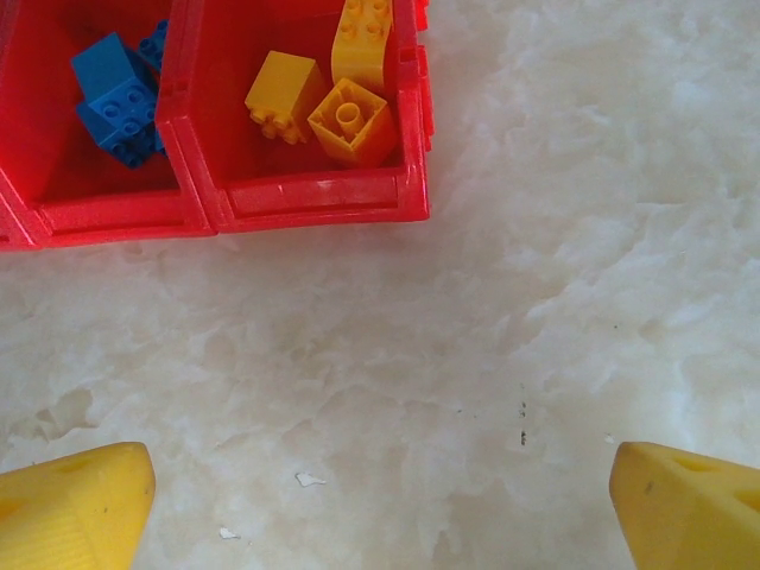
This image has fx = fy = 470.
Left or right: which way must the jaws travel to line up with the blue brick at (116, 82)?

left

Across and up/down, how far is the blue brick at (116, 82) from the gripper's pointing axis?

left 14.6 cm, then up 6.5 cm

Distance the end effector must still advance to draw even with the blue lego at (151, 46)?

25.8 cm

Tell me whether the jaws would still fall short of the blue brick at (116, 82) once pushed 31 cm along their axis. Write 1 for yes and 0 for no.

0

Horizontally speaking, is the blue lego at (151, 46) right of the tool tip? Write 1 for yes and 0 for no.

0

